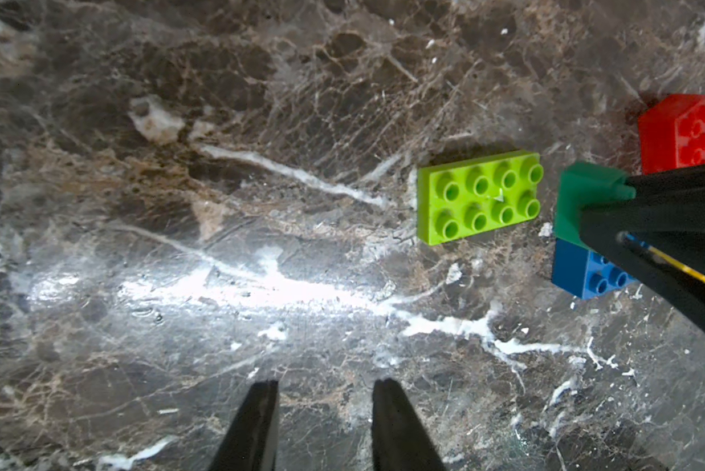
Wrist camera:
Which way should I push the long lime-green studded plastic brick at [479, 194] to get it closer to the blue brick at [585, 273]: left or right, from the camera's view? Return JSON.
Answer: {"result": "right"}
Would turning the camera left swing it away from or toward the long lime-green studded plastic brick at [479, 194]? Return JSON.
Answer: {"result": "away from"}
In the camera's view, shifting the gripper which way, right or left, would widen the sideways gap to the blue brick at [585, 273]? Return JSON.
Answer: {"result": "left"}
